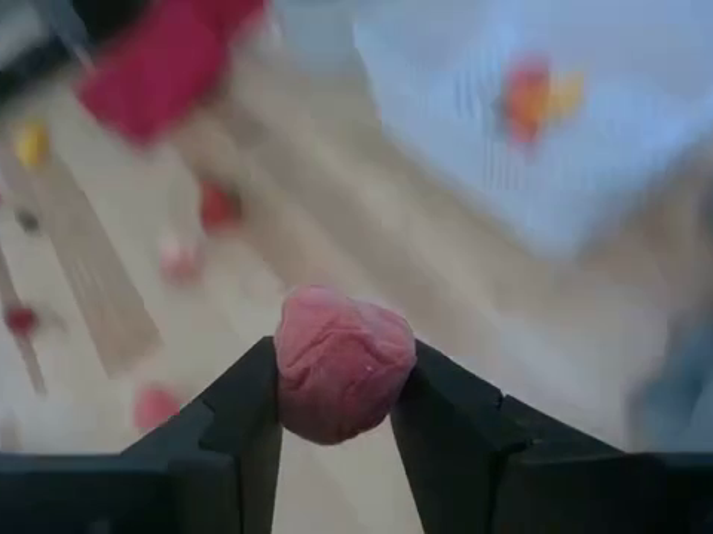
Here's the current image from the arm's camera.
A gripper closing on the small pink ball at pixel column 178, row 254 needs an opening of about 1.2 inches.
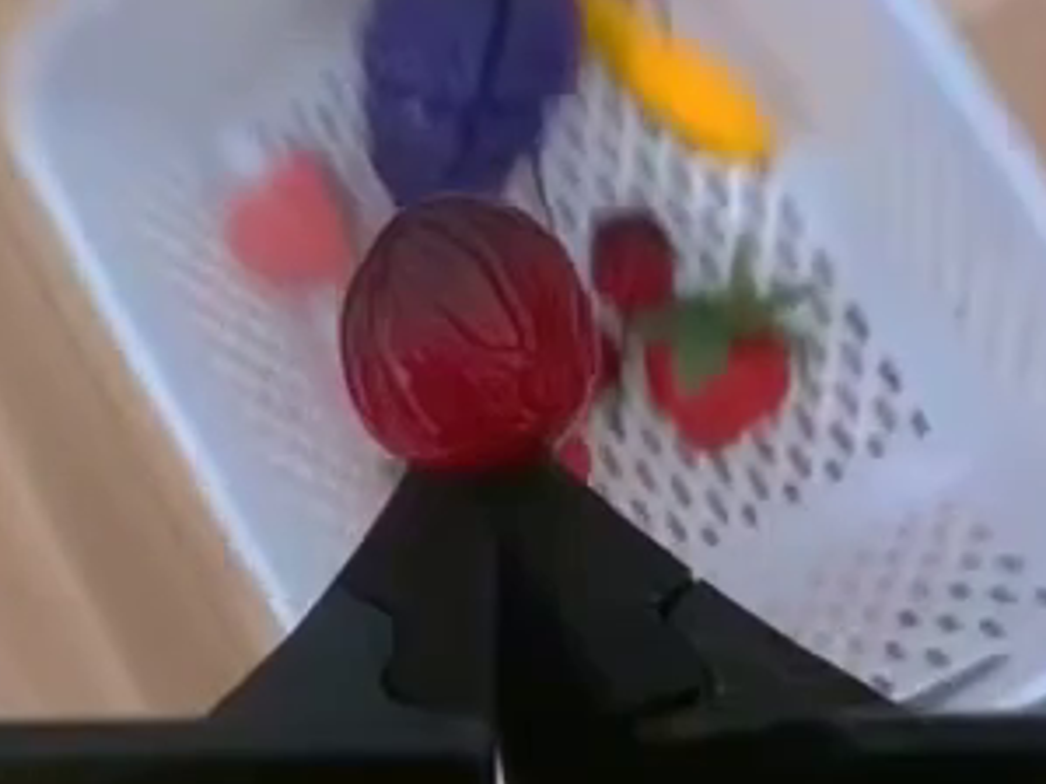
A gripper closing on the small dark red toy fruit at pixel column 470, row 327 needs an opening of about 0.9 inches.
